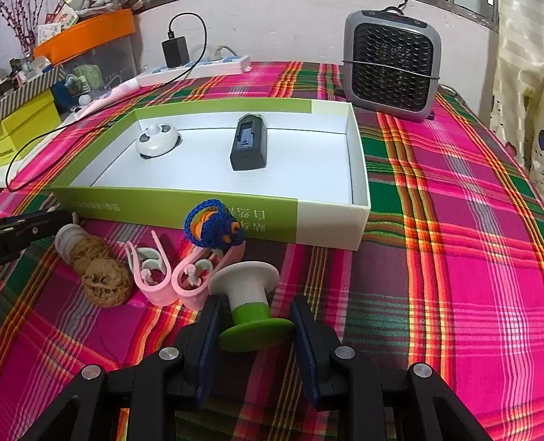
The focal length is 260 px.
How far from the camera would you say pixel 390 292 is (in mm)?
132

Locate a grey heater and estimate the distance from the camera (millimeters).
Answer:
(392, 63), 237 millimeters

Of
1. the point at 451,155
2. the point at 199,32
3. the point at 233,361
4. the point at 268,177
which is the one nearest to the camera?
the point at 233,361

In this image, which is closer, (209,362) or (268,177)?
(209,362)

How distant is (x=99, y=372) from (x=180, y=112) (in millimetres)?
266

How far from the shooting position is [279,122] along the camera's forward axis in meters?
0.25

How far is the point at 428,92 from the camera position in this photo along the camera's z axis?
0.24 metres

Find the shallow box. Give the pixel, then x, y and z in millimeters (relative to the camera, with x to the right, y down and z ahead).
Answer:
(170, 207), at (-62, -8, 152)

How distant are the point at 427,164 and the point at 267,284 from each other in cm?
20.0

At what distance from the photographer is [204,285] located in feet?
0.40

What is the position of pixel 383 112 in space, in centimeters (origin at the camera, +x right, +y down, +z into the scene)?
(13.9, -13.5, 28.6)

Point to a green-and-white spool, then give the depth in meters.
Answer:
(249, 293), 0.109 meters

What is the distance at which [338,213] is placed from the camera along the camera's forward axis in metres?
0.13

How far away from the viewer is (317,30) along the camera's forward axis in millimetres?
478

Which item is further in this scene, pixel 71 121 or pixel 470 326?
pixel 71 121

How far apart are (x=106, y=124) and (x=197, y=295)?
0.35m

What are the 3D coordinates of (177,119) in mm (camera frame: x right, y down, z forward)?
(-104, -115, 266)

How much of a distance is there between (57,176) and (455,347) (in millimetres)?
419

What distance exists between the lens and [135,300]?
133mm

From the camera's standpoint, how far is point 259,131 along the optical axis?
21.6 centimetres
